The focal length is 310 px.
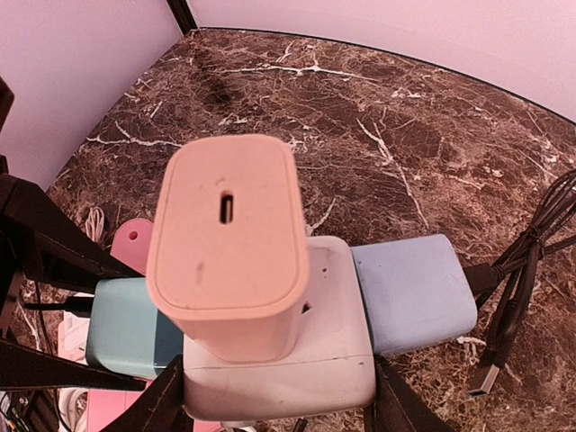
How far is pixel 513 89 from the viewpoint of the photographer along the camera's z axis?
366mm

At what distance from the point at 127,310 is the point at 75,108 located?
574 millimetres

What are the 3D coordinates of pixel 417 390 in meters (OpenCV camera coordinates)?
(0.126, 0.159, 0.233)

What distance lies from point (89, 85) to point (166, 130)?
0.246m

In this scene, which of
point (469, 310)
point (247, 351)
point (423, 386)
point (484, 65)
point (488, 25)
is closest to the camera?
point (247, 351)

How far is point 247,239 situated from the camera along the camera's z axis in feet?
0.182

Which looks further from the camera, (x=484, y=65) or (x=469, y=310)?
(x=484, y=65)

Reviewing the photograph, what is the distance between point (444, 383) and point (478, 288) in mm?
187

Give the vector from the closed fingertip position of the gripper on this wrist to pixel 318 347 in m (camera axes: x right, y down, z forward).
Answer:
(0.010, -0.017, -0.016)

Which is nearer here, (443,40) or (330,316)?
(330,316)

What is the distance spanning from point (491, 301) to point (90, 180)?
577 mm

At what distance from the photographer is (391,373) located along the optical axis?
8.0cm

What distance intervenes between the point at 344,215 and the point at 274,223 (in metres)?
0.279

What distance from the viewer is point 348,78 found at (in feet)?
1.385

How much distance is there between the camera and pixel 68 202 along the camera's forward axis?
17.04 inches

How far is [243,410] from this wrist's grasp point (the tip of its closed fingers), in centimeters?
2.6

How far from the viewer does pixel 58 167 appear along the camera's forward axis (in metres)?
0.504

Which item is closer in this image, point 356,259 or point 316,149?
point 356,259

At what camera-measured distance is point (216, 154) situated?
66 millimetres

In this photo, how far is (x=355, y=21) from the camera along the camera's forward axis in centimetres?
44.3

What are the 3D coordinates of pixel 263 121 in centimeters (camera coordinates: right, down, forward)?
(-2.3, -13.3, 41.4)

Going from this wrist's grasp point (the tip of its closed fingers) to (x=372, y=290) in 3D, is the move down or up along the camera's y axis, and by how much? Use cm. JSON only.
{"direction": "up", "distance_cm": 2.8}

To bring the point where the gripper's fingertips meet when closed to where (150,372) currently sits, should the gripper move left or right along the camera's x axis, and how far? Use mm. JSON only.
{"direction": "left", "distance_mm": 47}

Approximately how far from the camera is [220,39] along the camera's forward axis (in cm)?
55.1

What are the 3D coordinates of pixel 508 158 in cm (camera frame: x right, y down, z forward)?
(29.1, -7.4, 31.5)

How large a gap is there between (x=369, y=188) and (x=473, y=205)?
0.407 ft

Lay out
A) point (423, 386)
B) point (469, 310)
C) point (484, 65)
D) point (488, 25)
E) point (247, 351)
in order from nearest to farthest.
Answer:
1. point (247, 351)
2. point (469, 310)
3. point (423, 386)
4. point (488, 25)
5. point (484, 65)
